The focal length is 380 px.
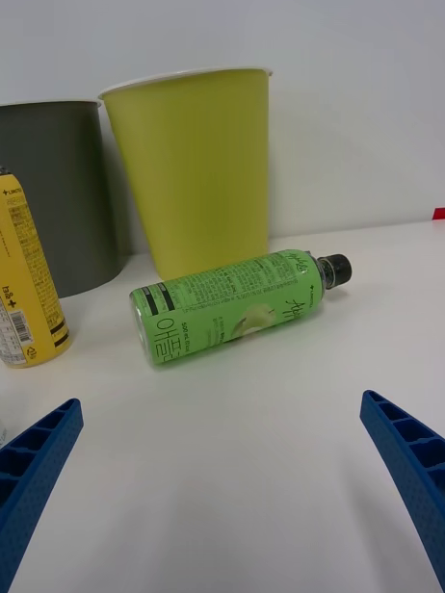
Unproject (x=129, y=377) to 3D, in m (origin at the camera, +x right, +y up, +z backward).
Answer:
(-0.075, -0.066, -0.305)

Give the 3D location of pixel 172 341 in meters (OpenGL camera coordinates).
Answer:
(-0.038, -0.035, -0.291)

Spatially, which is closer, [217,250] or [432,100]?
[217,250]

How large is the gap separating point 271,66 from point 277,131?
3.30 inches

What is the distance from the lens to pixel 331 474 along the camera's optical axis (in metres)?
0.199

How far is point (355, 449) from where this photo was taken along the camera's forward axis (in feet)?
0.692

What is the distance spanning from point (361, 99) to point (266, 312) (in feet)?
1.307

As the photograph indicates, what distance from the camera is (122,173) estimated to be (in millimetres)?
569

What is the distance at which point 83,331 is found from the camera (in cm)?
39.5

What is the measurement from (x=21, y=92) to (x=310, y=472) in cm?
61.7

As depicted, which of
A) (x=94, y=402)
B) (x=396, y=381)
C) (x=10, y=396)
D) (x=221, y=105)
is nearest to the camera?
(x=396, y=381)

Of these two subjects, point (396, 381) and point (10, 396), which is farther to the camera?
point (10, 396)

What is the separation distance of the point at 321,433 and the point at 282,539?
6.9cm

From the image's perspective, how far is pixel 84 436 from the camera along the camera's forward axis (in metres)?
0.249

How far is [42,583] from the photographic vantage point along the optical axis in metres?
0.167

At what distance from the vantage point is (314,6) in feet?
1.593

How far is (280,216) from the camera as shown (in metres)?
0.610

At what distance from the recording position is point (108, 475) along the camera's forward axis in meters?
0.217

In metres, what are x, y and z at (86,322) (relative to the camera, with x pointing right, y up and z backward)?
(-0.150, -0.028, -0.415)

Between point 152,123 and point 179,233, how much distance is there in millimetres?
122

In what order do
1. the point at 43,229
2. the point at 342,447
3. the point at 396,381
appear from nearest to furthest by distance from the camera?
1. the point at 342,447
2. the point at 396,381
3. the point at 43,229

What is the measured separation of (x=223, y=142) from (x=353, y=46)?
0.875ft

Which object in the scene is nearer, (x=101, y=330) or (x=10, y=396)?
(x=10, y=396)
